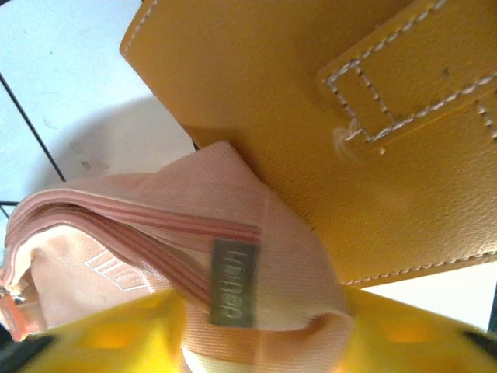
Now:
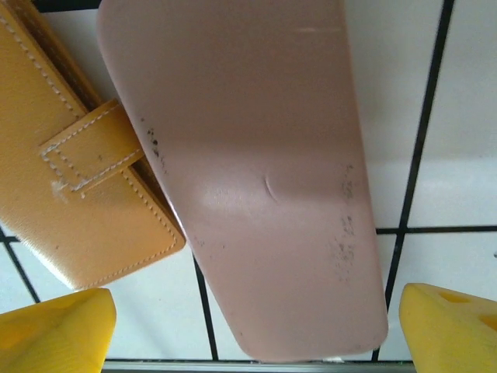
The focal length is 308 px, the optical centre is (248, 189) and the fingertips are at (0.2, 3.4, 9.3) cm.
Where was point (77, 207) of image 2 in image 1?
[366, 170]
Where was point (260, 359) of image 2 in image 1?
out of view
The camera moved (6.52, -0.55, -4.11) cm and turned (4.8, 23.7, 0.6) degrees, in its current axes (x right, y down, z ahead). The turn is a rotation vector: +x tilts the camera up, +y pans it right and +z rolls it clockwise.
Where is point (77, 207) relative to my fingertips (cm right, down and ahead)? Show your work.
In image 1: (366, 170)
Lens distortion: small
Corrected for the turn = (366, 170) rotated by (-4.8, -23.7, -0.6) degrees = (233, 196)
Shift in x = 233 - 77 = 156 px
Pixels from centre = 233 - 248 = -15 px
Depth = (focal length · move right - pixels from centre · move ahead) / shift = (308 · 6.52 - (-15) · (-4.11)) / 156 = (2008.16 - 61.65) / 156 = 1946.51 / 156 = 12.5 cm
Right of the camera = (x - centre x) · depth / focal length = (77 - 248) · 12.5 / 308 = -6.9 cm
Down from the camera = (y - centre y) · depth / focal length = (207 - 189) · 12.5 / 308 = 0.7 cm
From the fingertips = (right, down, depth) - fingertips = (-6.9, 0.7, 12.5) - (0.2, 3.4, 9.3) = (-7.1, -2.7, 3.2) cm
Would closing now pinch that exact spot? no
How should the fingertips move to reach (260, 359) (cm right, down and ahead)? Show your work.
In image 1: out of view, so can't triangulate
Depth by eye ≈ 14.9 cm
Right of the camera = (x - centre x) · depth / focal length = (260 - 248) · 14.9 / 308 = 0.6 cm
Down from the camera = (y - centre y) · depth / focal length = (359 - 189) · 14.9 / 308 = 8.2 cm
From the fingertips = (right, down, depth) - fingertips = (0.6, 8.2, 14.9) - (0.2, 3.4, 9.3) = (0.4, 4.8, 5.6) cm
Would closing now pinch that exact spot? no
